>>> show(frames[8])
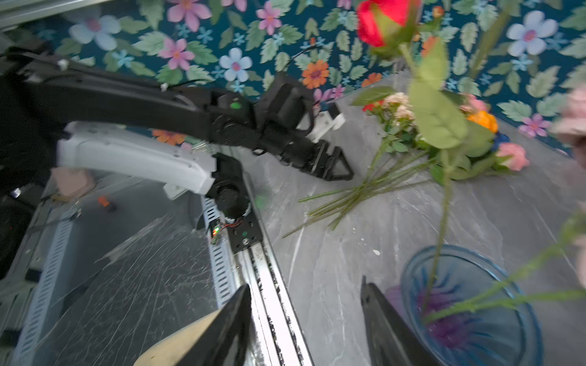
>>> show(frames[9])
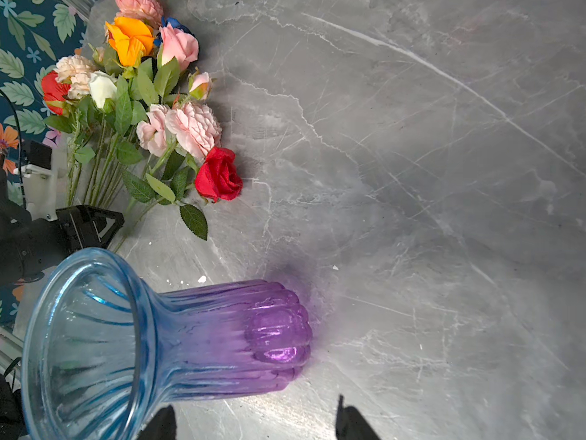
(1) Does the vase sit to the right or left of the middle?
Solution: Left
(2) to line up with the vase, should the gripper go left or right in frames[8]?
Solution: Right
